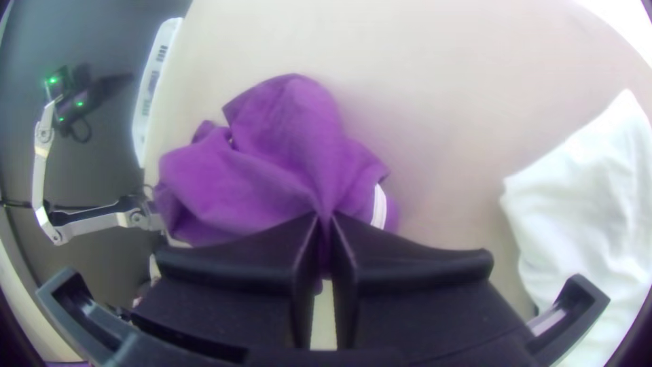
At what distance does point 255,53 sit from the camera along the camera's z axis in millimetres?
328

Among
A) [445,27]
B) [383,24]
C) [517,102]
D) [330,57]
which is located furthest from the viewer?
[330,57]

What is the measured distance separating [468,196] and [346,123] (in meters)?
0.142

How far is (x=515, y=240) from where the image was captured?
0.148 metres

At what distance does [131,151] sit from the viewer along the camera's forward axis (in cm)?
80.2

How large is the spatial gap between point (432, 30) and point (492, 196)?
0.554 feet

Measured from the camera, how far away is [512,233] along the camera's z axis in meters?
0.150

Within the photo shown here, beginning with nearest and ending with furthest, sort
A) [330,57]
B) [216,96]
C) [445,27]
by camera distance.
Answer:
[445,27] → [330,57] → [216,96]

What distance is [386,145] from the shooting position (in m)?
0.220

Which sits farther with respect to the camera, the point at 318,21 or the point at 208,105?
the point at 208,105

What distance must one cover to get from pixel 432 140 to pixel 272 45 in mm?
256

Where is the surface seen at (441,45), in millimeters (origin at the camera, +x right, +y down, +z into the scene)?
(112, -107, 190)

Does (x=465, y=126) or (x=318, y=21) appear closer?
(x=465, y=126)

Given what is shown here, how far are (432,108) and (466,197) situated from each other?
87 millimetres

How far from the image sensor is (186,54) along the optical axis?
0.488 m

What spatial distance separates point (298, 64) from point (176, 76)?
17.73 inches

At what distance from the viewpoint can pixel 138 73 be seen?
2.625ft

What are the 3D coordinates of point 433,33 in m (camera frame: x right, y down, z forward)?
(0.108, -0.123, 0.193)

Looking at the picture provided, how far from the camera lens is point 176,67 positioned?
1.697 ft

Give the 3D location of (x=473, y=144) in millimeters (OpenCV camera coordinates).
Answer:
(129, -10, 176)

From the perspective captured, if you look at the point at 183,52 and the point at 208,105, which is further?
the point at 183,52

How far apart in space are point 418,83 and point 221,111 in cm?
31.5

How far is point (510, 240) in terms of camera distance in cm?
15.1
